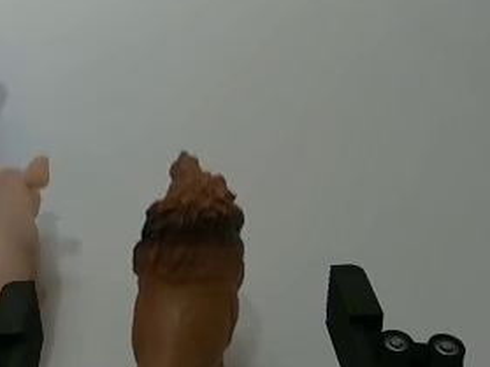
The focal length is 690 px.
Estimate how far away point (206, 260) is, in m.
0.190
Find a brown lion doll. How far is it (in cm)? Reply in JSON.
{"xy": [188, 264], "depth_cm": 18.9}
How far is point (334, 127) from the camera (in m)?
0.323
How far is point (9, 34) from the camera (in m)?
0.384
